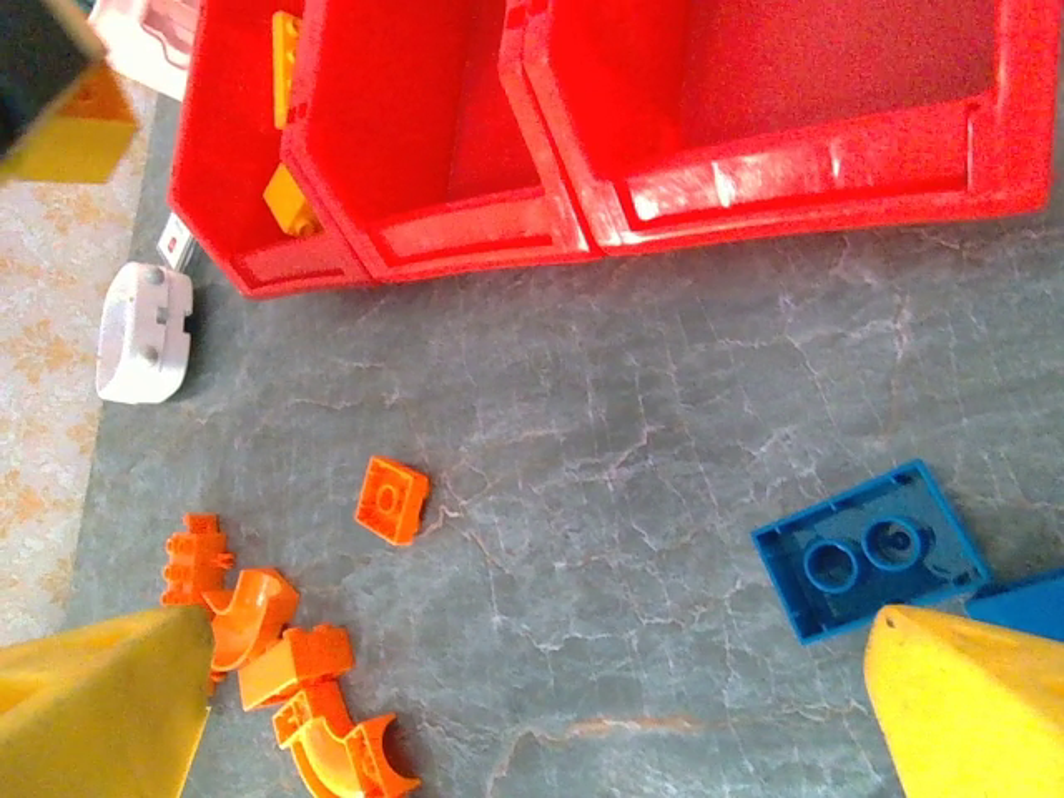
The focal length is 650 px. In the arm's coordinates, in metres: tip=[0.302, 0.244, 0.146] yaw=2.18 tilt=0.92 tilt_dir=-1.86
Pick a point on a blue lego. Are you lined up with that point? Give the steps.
Blue lego: at (881, 544)
Spot straight below the gripper: (793, 589)
Gap right in the picture ≈ 0.022 m
Gap up in the picture ≈ 0.012 m
Picture right, in the arm's axes = (cos(yaw), sin(yaw)) = (cos(2.18), sin(2.18)) = (-0.572, 0.820)
Picture up, in the arm's axes = (-sin(yaw), cos(yaw)) = (-0.820, -0.572)
Move = gap right × picture right + gap up × picture up = 0.022 × (-0.572, 0.820) + 0.012 × (-0.820, -0.572) = (-0.022, 0.011) m
Goal = tip + move = (0.302, 0.244) + (-0.022, 0.011) = (0.280, 0.255) m
Distance to move = √((-0.022)² + 0.011²) = 0.025 m
Lined up (within 0.02 m)? 0.025 ≥ 0.02, so no
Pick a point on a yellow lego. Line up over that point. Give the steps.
Yellow lego: at (283, 195)
Spot straight below the gripper: (793, 589)
Gap right in the picture ≈ -0.246 m
Gap up in the picture ≈ 0.194 m
Picture right, in the arm's axes = (cos(yaw), sin(yaw)) = (cos(2.18), sin(2.18)) = (-0.572, 0.820)
Picture up, in the arm's axes = (-sin(yaw), cos(yaw)) = (-0.820, -0.572)
Move = gap right × picture right + gap up × picture up = -0.246 × (-0.572, 0.820) + 0.194 × (-0.820, -0.572) = (-0.018, -0.313) m
Goal = tip + move = (0.302, 0.244) + (-0.018, -0.313) = (0.284, -0.069) m
Distance to move = √((-0.018)² + (-0.313)²) = 0.314 m
Lined up before the move (within 0.02 m)? 0.314 ≥ 0.02, so no
